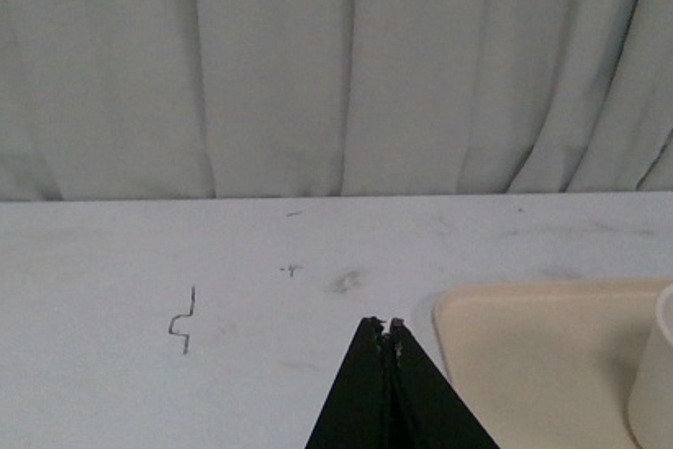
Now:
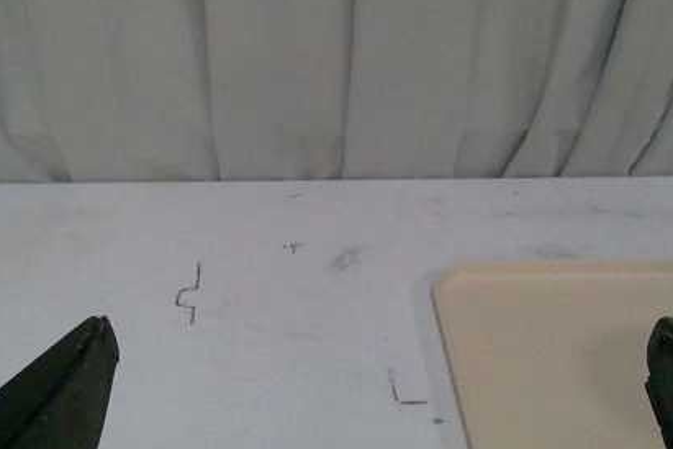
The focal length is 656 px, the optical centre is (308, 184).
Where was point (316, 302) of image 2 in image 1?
[315, 329]
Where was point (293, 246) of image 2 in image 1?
[291, 268]
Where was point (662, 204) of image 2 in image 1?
[672, 220]
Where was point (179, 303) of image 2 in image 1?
[172, 332]
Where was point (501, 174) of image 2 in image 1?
[506, 190]
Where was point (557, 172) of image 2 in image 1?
[563, 188]
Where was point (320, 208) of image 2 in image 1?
[318, 228]
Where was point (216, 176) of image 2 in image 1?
[212, 193]
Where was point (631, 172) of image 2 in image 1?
[639, 187]
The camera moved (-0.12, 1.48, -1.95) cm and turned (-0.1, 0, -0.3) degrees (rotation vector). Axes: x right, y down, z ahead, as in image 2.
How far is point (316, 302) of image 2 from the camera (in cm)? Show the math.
Same point in image 1: (315, 329)
Lens distortion: small
Corrected for the turn = (315, 329) rotated by (0.1, 0, 0.3) degrees = (314, 328)
Disparity in y = 328 - 302 = 26 px
Pixels from centre = 328 - 184 = 144 px
Depth = (focal length × move down - pixels from centre × move ahead) / disparity = (656 × 1.48 - 144 × (-1.95)) / 26 = (970.88 - (-280.8)) / 26 = 1251.68 / 26 = 48.1 cm
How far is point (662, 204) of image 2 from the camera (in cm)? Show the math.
Same point in image 1: (672, 220)
Lens distortion: small
Corrected for the turn = (672, 220) rotated by (0.1, 0, 0.3) degrees = (672, 221)
Disparity in y = 221 - 204 = 17 px
Pixels from centre = 221 - 184 = 37 px
Depth = (focal length × move down - pixels from centre × move ahead) / disparity = (656 × 1.48 - 37 × (-1.95)) / 17 = (970.88 - (-72.15)) / 17 = 1043.03 / 17 = 61.4 cm
